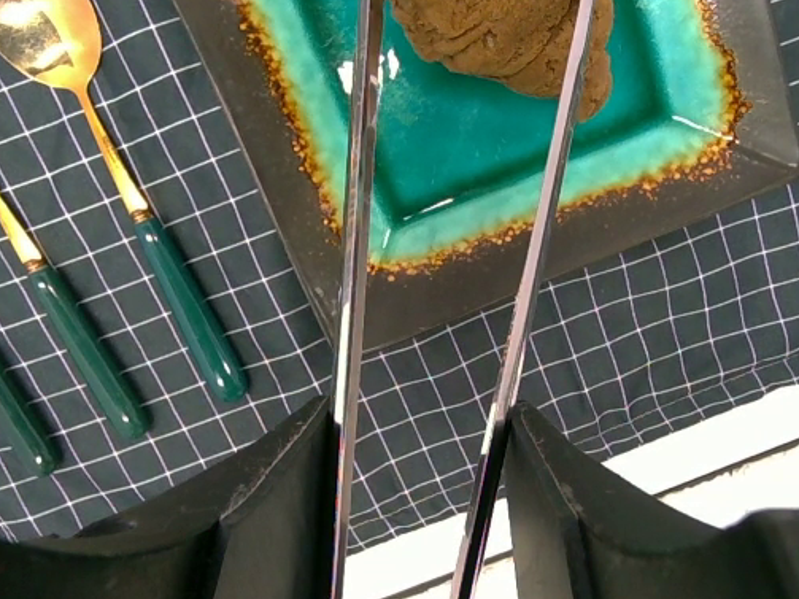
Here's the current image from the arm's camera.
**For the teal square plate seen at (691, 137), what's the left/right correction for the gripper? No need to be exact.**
Right 105mm.

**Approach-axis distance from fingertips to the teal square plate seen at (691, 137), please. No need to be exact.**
Roughly 143mm.

